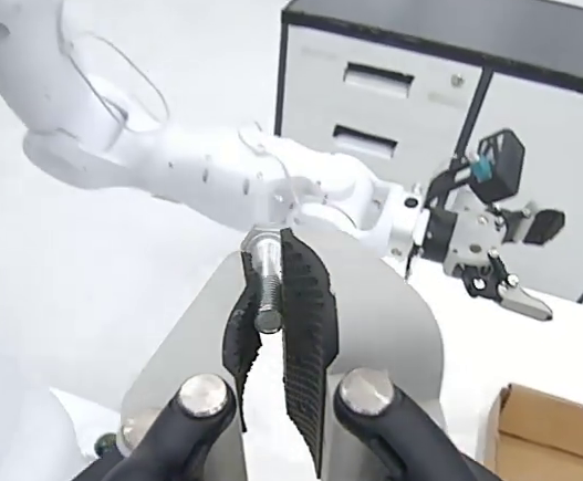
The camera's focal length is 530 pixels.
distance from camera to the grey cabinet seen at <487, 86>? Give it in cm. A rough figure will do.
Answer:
Somewhere near 93 cm.
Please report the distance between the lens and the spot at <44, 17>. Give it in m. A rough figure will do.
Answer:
Approximately 0.45 m.
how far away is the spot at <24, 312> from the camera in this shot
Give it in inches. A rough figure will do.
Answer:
Roughly 60 in.
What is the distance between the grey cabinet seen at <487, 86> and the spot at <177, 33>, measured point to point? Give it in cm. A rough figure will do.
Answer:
222 cm
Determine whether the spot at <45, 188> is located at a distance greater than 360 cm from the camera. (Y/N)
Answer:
N
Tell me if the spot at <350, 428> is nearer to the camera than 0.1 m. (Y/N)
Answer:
Y
